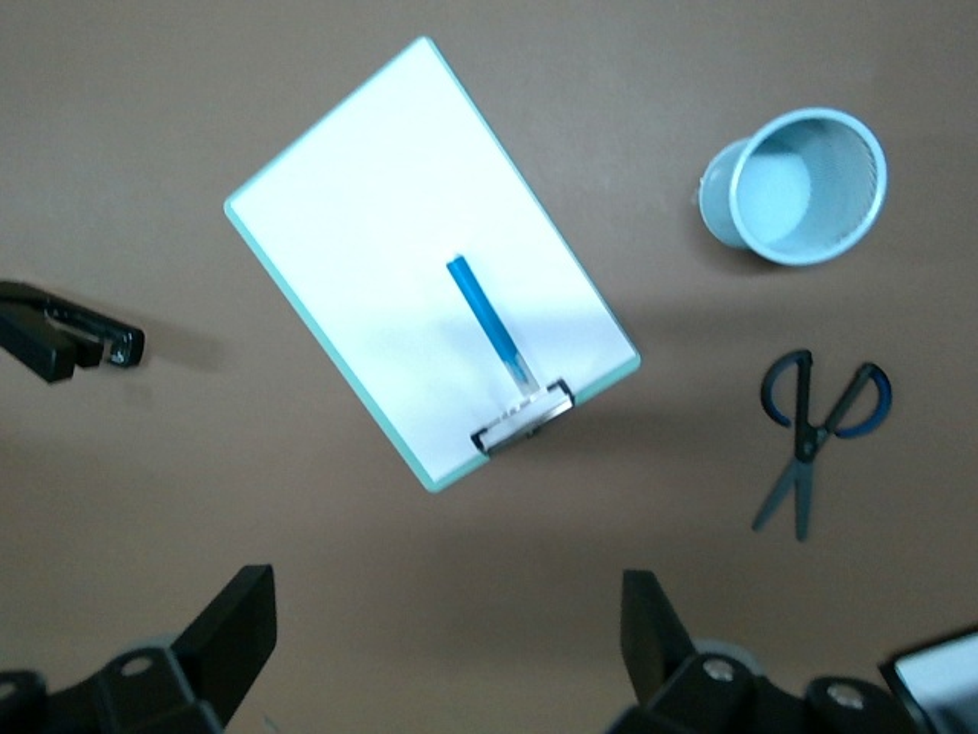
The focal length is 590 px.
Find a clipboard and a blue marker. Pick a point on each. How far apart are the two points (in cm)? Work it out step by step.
Clipboard: at (399, 184), depth ~ 47.8 cm
Blue marker: at (505, 344), depth ~ 48.3 cm
Offset across the image ~ 15.5 cm
Depth offset = 48.3 - 47.8 = 0.5 cm
Straight-line distance = sqrt(offset across the image**2 + depth offset**2) = sqrt(15.5**2 + 0.5**2) = 15.5 cm
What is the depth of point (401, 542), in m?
0.552
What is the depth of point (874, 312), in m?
0.456
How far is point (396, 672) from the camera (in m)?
0.584
